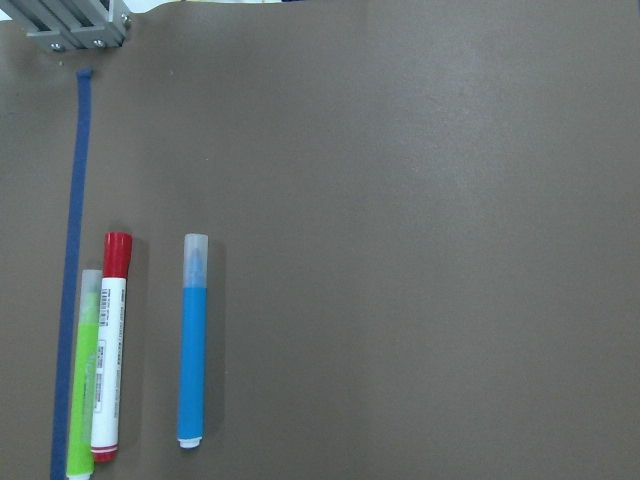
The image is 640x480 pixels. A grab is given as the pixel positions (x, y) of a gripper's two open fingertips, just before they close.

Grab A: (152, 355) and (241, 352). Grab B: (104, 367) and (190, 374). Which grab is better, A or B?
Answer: A

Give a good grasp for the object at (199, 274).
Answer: [[169, 336], [223, 335]]

